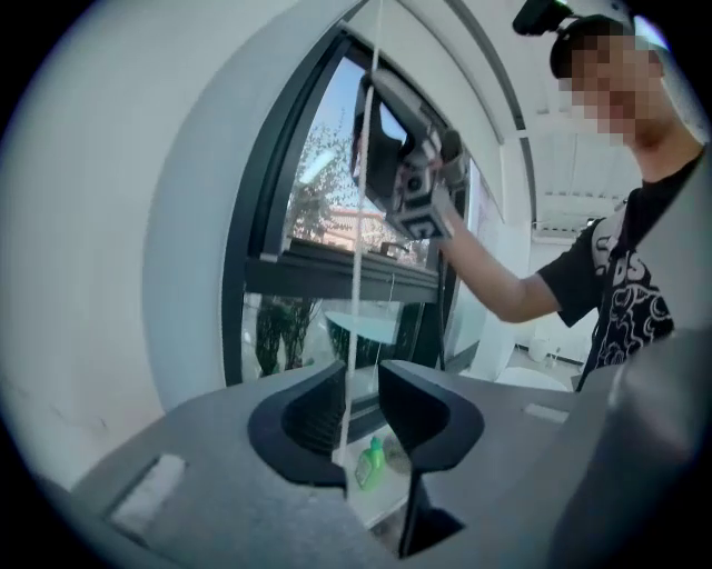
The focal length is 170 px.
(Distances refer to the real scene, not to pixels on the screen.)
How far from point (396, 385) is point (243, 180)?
0.318 metres

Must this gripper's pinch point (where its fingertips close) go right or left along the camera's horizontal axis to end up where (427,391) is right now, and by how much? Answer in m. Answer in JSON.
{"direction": "right", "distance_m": 0.028}

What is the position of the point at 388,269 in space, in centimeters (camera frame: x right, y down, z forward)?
(8.9, -3.6, 46.5)

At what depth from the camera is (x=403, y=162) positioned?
0.544 ft

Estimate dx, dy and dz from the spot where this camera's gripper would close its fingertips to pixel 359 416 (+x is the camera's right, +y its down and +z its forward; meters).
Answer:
(0.004, 0.545, 0.522)

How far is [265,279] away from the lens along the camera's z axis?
0.292 metres

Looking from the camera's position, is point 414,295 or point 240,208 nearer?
point 240,208

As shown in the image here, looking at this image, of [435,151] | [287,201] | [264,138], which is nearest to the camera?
[435,151]

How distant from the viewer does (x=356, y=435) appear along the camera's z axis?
0.558 metres

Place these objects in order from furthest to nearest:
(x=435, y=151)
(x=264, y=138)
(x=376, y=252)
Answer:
(x=376, y=252)
(x=264, y=138)
(x=435, y=151)

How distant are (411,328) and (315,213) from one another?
0.672m

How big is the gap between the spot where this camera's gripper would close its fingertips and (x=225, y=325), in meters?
0.254

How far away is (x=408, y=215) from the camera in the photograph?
17.9cm

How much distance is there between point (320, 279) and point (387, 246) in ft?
0.874

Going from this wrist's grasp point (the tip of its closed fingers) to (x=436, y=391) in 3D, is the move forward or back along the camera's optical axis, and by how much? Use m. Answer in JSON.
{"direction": "back", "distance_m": 0.039}

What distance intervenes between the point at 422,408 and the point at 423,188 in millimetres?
189

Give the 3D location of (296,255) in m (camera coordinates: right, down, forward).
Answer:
(-0.120, -0.054, 0.319)

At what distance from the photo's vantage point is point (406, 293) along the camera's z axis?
0.525m

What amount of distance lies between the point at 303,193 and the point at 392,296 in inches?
14.08

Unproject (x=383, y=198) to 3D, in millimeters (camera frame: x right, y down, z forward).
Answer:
(29, -95, 176)

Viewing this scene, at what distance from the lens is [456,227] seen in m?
0.230

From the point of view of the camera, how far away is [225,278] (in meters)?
0.219

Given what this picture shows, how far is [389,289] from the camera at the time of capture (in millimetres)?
478

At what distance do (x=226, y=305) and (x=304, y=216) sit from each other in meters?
0.236

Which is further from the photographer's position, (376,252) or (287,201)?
(376,252)

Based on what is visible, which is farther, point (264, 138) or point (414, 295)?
point (414, 295)

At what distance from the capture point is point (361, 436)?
1.839 ft
